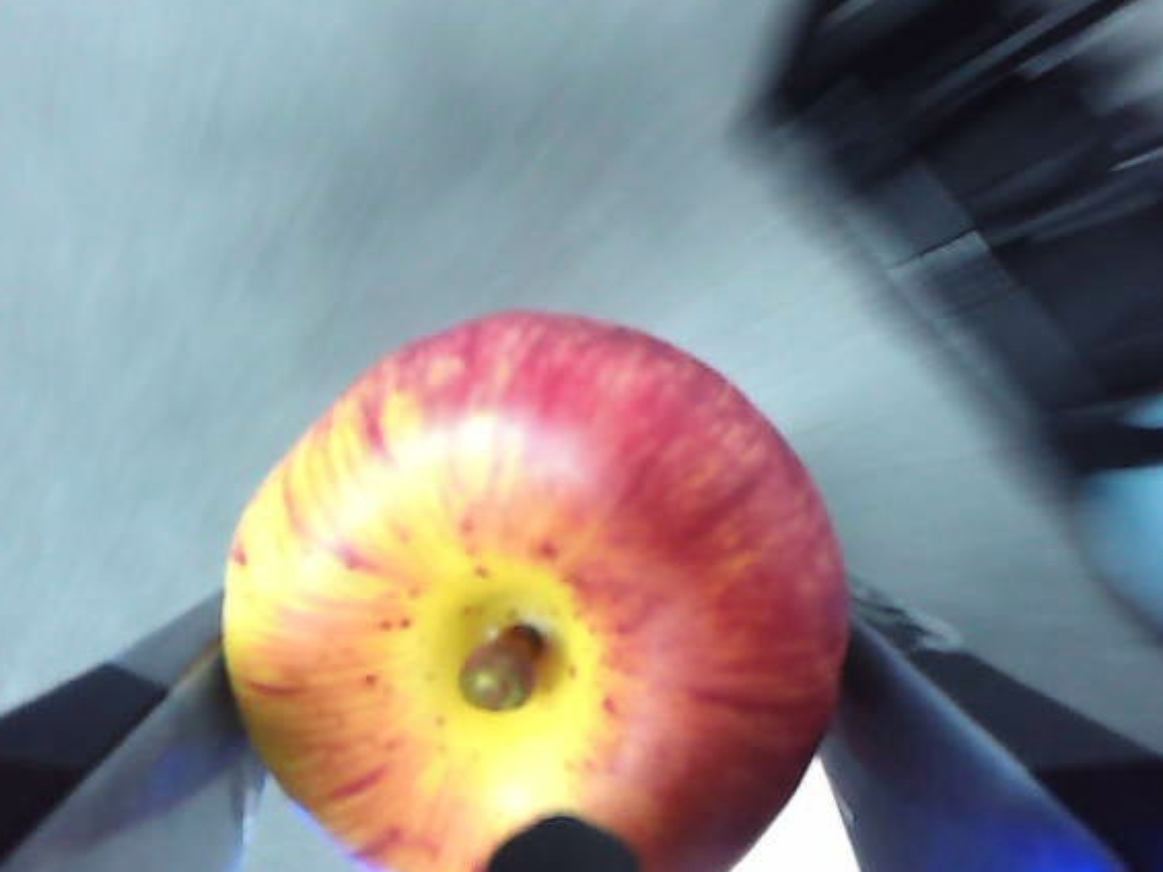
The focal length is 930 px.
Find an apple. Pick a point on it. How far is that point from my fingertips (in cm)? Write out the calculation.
Where the fingertips would meet: at (546, 577), depth: about 13.4 cm
Apple: at (532, 599), depth: about 8.8 cm
Ahead = object depth - fingertip depth = 8.8 - 13.4 = -4.6 cm
Right of the fingertips: about -0.1 cm
Down from the fingertips: about -0.7 cm
Straight-line distance = sqrt(ahead^2 + right^2 + down^2) = sqrt((-4.6)^2 + (-0.1)^2 + (-0.7)^2) = 4.7 cm
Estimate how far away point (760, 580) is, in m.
0.09
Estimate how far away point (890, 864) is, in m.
0.10
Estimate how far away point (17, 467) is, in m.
0.29
